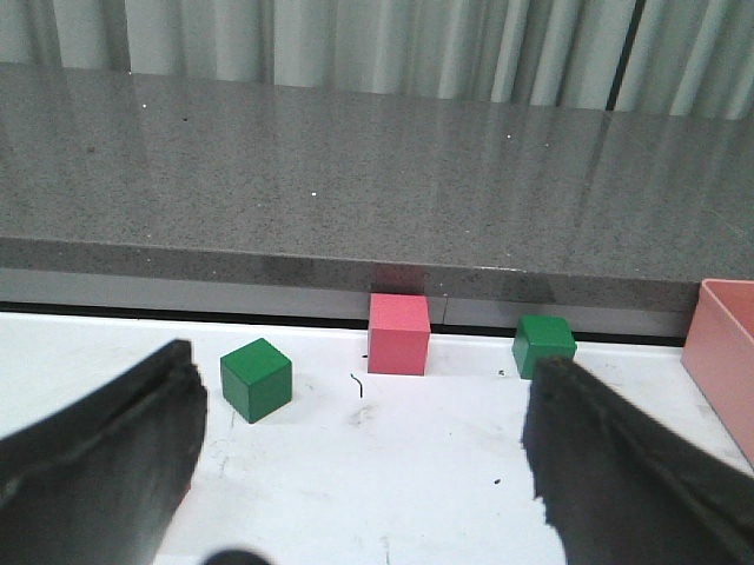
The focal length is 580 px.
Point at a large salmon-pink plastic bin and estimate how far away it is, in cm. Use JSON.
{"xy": [719, 350], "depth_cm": 57.5}
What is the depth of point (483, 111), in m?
1.097
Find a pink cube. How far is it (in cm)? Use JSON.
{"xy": [398, 318], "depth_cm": 58.5}
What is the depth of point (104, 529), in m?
0.079
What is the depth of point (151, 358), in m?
0.096
